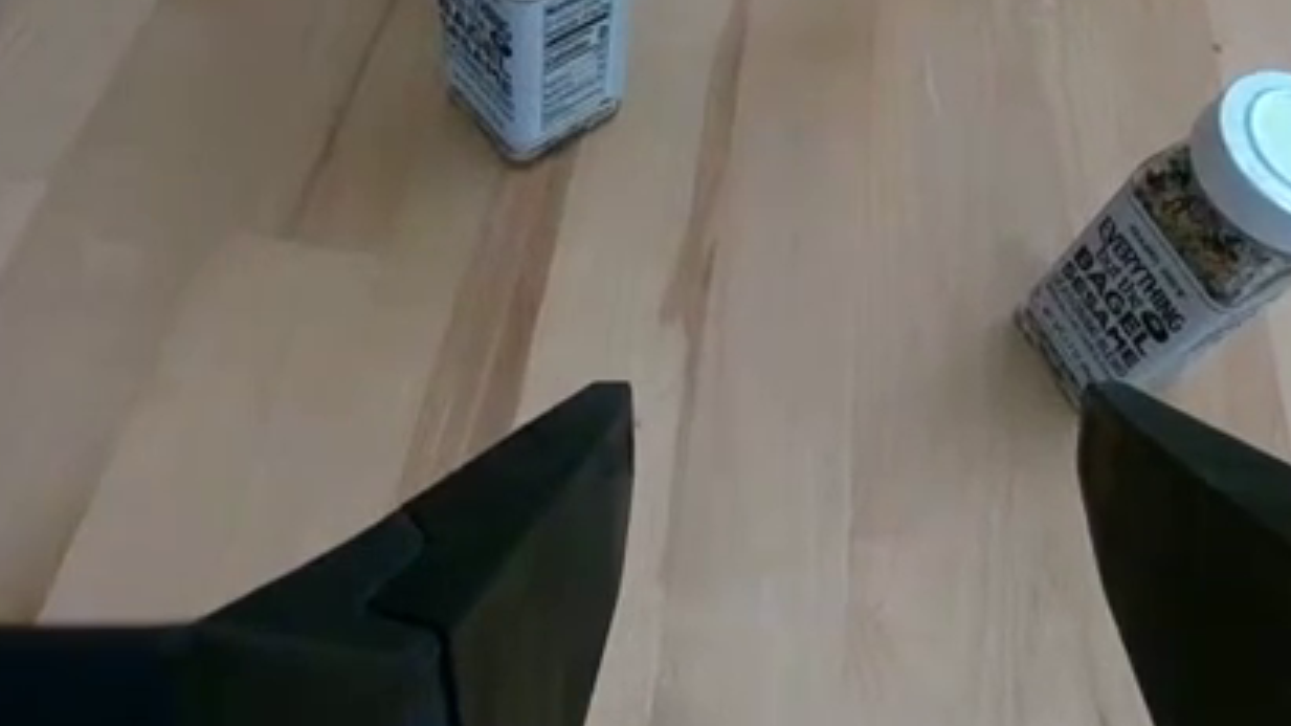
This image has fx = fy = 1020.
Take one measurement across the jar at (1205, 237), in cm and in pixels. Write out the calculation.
Physical size ≈ 4.6 cm
Opposite edges: (1147, 157), (1258, 309)
Apparent size = √((1258 − 1147)² + (309 − 157)²) = 188 px
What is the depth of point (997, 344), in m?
0.315
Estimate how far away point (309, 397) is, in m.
0.265
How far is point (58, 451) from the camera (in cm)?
24.6
